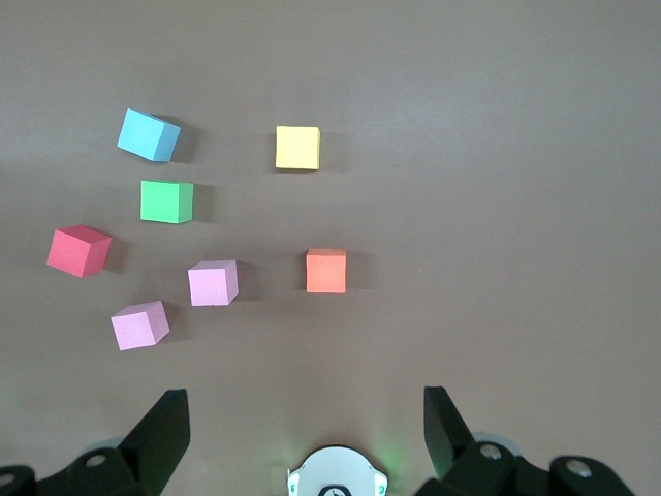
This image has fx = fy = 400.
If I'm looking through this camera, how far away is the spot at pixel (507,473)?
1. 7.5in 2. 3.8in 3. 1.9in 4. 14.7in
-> 2
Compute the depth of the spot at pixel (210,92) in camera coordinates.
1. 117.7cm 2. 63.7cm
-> 2
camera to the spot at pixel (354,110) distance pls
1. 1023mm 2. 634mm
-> 2
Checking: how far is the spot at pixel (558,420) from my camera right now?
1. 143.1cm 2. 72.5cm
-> 2
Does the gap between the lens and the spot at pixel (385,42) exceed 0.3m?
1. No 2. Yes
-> 2
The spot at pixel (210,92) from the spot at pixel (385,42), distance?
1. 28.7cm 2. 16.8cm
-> 1
